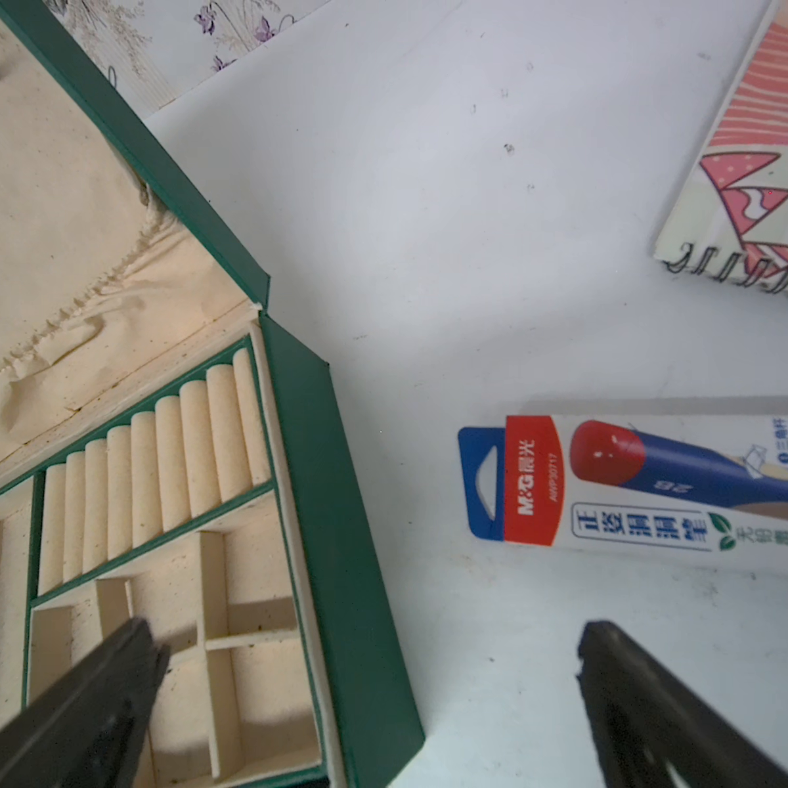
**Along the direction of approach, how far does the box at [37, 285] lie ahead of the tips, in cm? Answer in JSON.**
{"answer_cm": 14.1}

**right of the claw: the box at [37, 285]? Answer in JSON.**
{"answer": false}

